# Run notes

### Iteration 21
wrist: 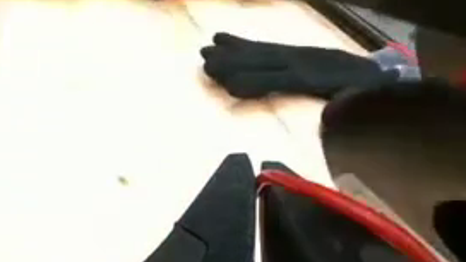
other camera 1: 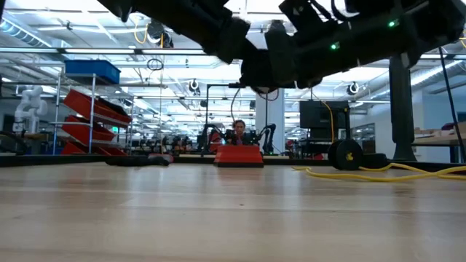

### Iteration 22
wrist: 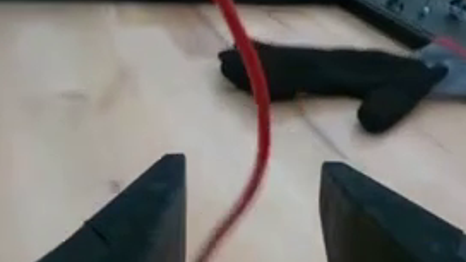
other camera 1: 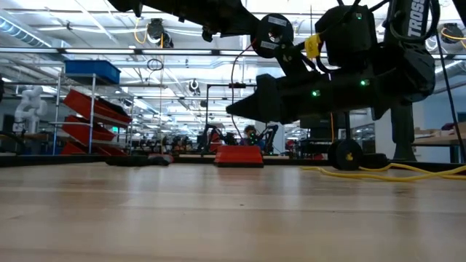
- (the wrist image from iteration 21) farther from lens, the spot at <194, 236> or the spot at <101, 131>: the spot at <101, 131>
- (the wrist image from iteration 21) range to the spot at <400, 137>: 8 cm
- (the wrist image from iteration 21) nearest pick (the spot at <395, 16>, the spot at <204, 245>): the spot at <204, 245>
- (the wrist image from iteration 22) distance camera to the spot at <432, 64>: 45 cm
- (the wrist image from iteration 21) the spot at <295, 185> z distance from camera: 9 cm
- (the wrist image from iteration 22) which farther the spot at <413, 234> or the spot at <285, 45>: the spot at <285, 45>
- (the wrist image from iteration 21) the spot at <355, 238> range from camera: 7 cm
